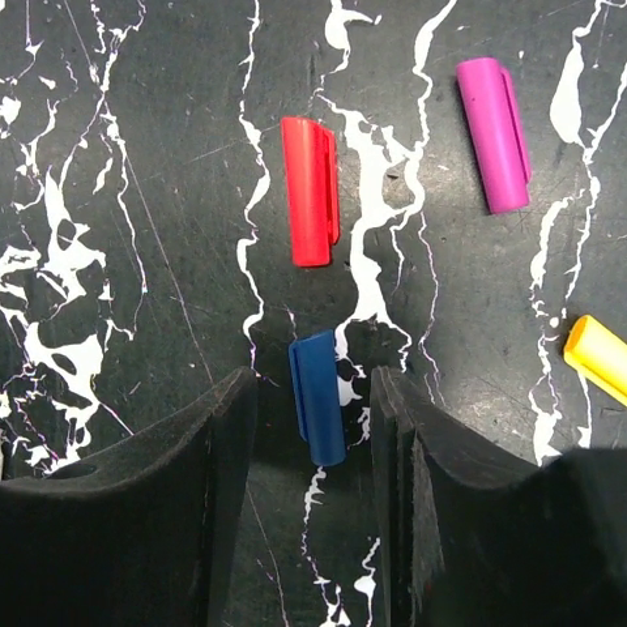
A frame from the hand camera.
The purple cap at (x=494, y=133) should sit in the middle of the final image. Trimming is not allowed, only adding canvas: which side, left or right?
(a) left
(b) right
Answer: b
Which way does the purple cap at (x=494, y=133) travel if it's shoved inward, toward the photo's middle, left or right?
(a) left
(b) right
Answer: a
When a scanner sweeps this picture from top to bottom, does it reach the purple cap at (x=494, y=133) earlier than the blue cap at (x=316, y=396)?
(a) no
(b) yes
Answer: b
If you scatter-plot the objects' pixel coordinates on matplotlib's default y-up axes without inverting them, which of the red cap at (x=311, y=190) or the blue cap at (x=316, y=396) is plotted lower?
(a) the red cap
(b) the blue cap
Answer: a
